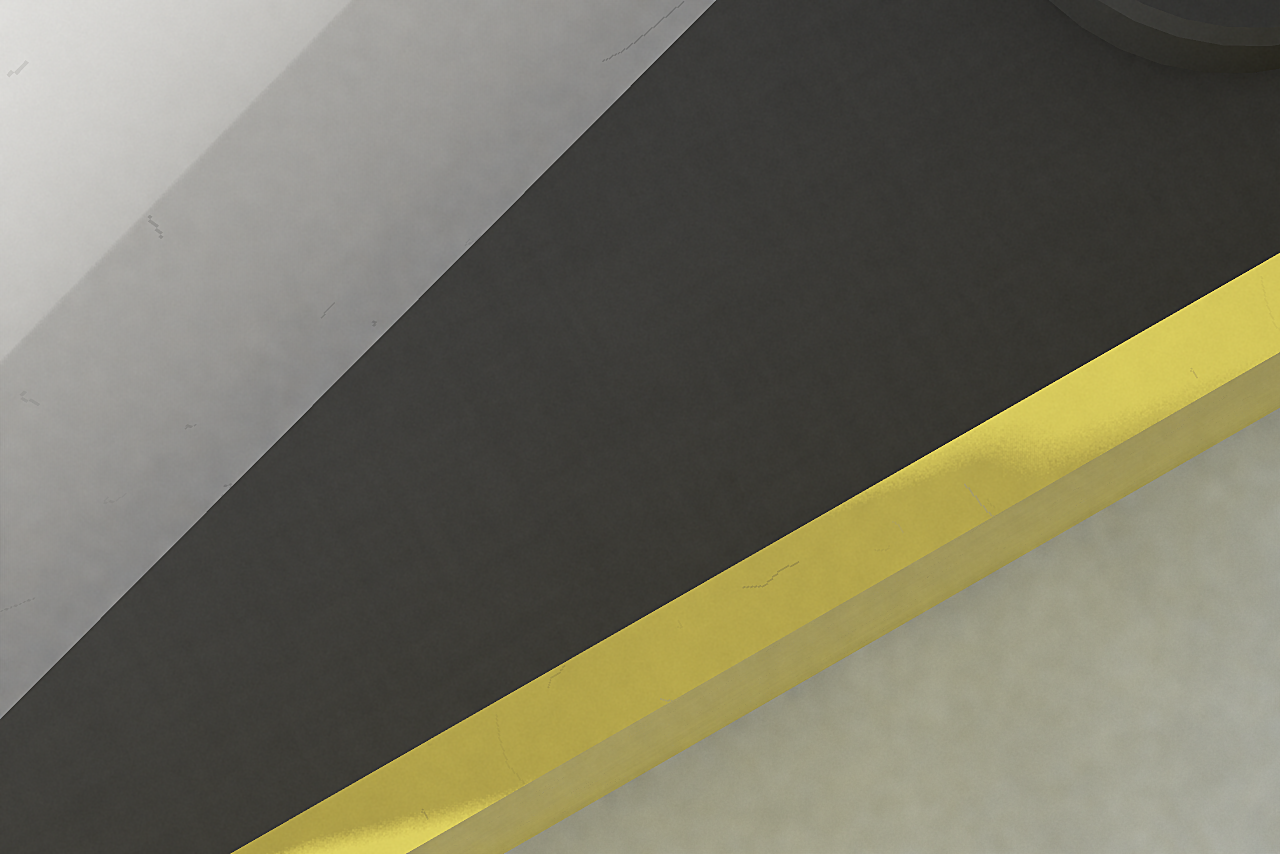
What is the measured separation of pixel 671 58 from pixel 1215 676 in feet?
2.275

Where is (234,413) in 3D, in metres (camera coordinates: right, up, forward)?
(-0.039, 0.001, 0.237)

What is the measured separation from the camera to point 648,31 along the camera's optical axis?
0.774 feet

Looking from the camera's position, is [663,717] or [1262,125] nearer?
[663,717]

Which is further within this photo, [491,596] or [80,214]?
[491,596]

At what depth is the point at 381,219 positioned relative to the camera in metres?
0.228

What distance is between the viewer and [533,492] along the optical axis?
2.306ft

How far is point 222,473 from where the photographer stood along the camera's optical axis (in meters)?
0.245

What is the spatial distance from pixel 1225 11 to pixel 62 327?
0.515 meters

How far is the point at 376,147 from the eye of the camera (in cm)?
22.3

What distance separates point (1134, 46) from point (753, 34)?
0.355ft

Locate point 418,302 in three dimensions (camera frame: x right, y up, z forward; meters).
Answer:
(-0.063, 0.036, 0.711)

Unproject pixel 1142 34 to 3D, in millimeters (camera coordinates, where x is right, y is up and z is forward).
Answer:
(139, 109, 690)

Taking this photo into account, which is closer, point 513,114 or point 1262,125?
point 513,114

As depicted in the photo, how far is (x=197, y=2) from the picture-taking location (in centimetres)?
21.1

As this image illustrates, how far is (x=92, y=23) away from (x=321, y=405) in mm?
502

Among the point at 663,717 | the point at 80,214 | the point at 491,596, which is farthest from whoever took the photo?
the point at 491,596

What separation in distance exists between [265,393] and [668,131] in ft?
1.593

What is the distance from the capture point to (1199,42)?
68.2 centimetres

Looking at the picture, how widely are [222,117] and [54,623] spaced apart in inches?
2.35

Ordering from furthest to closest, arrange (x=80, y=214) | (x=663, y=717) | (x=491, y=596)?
(x=491, y=596) → (x=663, y=717) → (x=80, y=214)

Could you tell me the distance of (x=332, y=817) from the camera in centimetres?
57.3

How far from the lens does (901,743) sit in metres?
1.303
